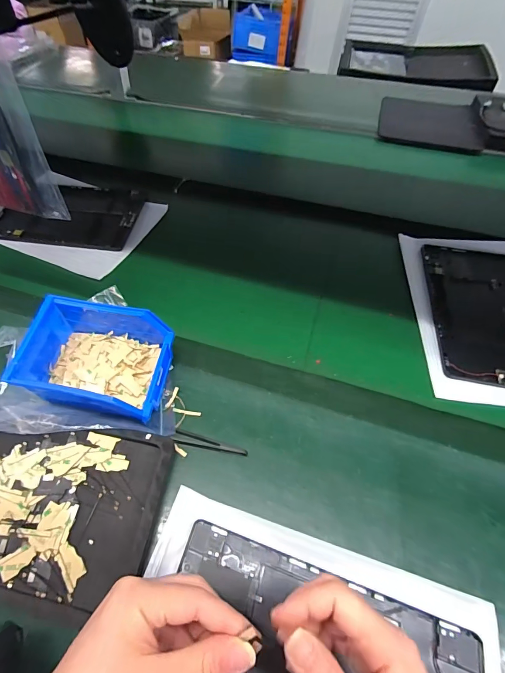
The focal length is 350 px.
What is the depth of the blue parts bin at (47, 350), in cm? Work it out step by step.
Opposite edges: (22, 339), (168, 373)
Physical size ≈ 16.5 cm
Size in pixels = √((168 - 22)² + (373 - 339)²) = 150 px
Depth = focal length · physical size / size in pixels = 350 · 16.5 / 150 = 38.5 cm
